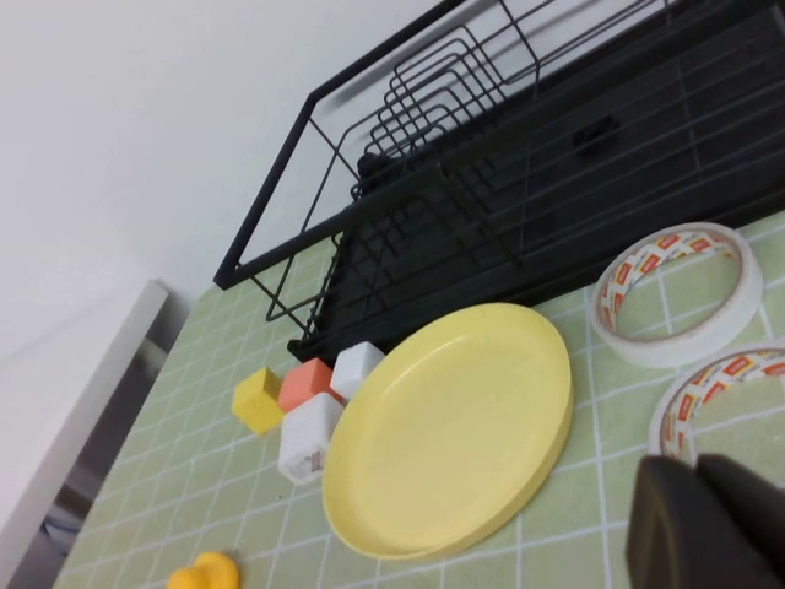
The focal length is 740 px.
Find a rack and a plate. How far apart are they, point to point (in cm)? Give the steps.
Rack: at (604, 140), depth: about 57.1 cm
Plate: at (450, 435), depth: about 47.4 cm
Difference across the image: about 24.3 cm
Depth difference = 57.1 - 47.4 = 9.7 cm
Straight-line distance = sqrt(difference across the image^2 + depth difference^2) = sqrt(24.3^2 + 9.7^2) = 26.2 cm
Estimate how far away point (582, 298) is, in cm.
48.6
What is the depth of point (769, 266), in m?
0.410
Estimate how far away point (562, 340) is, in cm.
44.5
